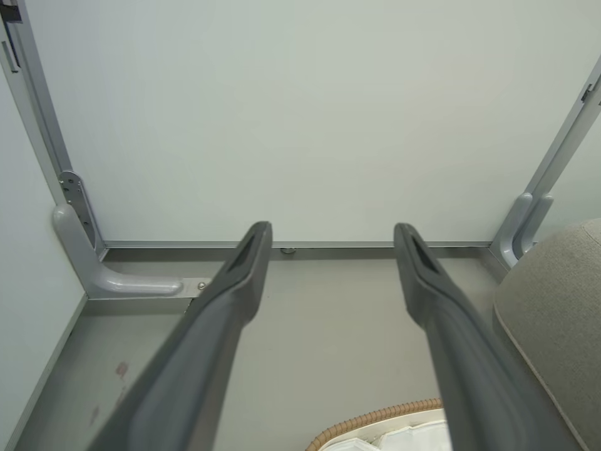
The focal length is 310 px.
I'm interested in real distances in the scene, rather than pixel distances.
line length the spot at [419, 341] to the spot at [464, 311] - 62.3 centimetres.
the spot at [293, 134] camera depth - 54.3 centimetres.
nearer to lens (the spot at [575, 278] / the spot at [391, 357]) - The spot at [575, 278].
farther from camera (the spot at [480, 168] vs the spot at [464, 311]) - The spot at [480, 168].
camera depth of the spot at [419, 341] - 61.3 centimetres.
